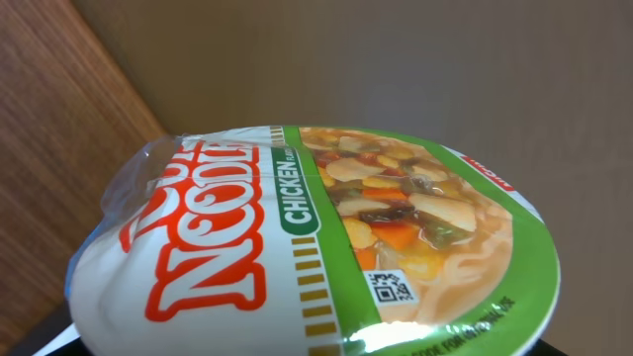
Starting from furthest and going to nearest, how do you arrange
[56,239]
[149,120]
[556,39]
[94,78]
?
[149,120] > [94,78] > [56,239] > [556,39]

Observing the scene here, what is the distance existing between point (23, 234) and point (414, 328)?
7.27 inches

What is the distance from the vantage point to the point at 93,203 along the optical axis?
7.19 inches

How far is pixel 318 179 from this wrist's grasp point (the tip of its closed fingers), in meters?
0.036

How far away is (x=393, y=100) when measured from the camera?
171mm

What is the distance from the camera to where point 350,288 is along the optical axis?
0.069 metres

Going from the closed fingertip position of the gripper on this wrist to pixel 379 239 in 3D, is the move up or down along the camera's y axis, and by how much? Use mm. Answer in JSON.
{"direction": "up", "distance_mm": 19}

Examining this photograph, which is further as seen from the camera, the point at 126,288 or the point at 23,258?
the point at 23,258

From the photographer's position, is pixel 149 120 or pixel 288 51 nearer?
pixel 288 51

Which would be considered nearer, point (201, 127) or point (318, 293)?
point (318, 293)

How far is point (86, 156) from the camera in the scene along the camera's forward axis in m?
0.185

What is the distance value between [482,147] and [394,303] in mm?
133

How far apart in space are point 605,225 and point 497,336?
16.3 centimetres

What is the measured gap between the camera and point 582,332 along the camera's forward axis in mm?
216

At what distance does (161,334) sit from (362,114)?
5.88 inches

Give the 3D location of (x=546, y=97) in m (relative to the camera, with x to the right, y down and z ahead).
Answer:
(0.107, -0.037, 0.145)

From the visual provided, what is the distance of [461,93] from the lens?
0.157m

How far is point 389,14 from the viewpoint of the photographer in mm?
148

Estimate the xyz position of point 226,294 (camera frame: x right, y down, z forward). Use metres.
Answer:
(-0.018, 0.024, 0.066)

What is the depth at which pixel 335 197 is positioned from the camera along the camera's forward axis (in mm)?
98

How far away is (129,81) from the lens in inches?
8.55

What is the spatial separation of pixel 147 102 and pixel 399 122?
173 mm

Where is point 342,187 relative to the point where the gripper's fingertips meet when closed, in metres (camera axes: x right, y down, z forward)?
(0.010, -0.032, 0.009)

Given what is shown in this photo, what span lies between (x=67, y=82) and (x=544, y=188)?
0.274 meters

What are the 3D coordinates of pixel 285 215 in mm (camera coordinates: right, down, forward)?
(-8, 10, 87)

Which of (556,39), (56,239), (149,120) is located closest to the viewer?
(556,39)

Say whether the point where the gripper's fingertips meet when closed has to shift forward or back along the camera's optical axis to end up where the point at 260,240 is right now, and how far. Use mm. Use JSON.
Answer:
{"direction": "back", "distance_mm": 17}
